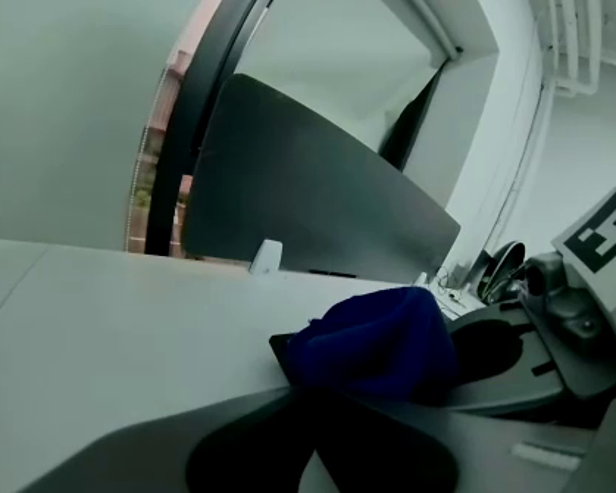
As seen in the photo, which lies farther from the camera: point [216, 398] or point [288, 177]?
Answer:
point [288, 177]
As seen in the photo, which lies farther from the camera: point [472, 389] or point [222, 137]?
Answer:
point [222, 137]
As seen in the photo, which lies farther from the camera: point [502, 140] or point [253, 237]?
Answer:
point [502, 140]
